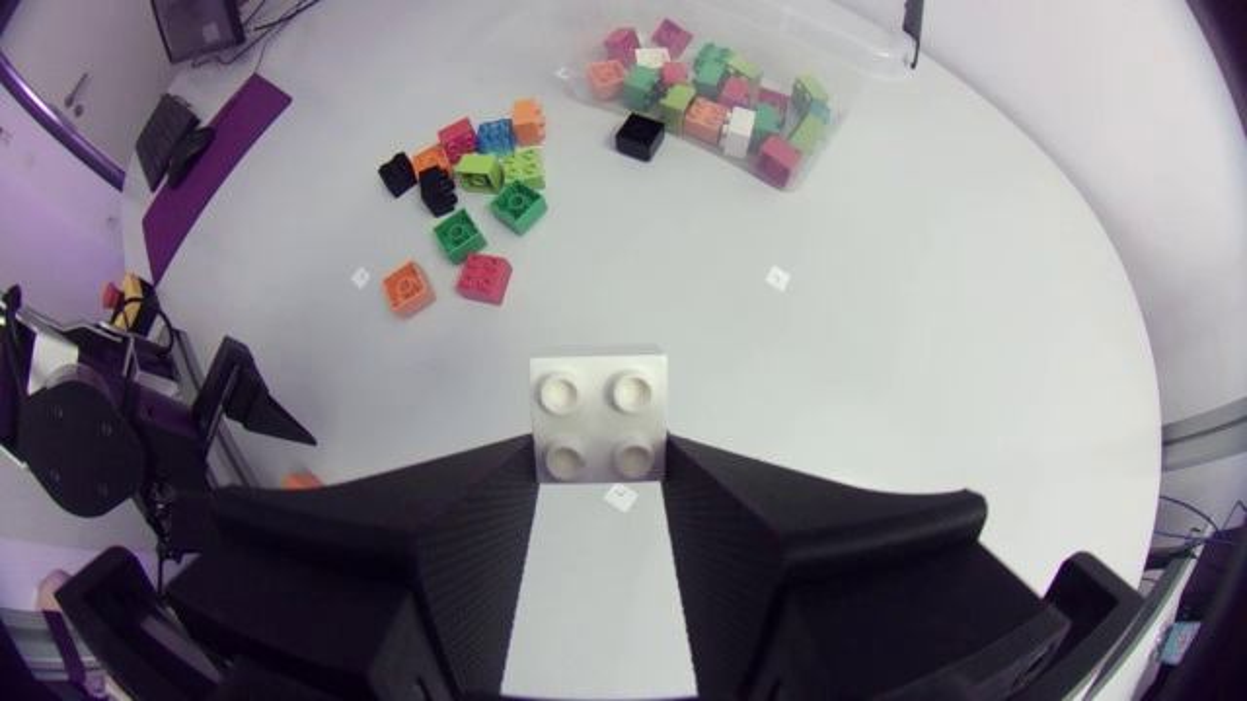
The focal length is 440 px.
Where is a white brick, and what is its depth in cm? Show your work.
Pixel: (606, 417)
Opposite edges: (530, 415), (665, 415)
Size in the image = 665 - 530 = 135 px
Physical size ≈ 3.0 cm
Depth = focal length · physical size / size in the image = 440 · 3.0 / 135 = 9.8 cm
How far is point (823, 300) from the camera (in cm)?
30.9
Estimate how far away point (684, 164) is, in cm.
35.4
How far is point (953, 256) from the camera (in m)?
0.311
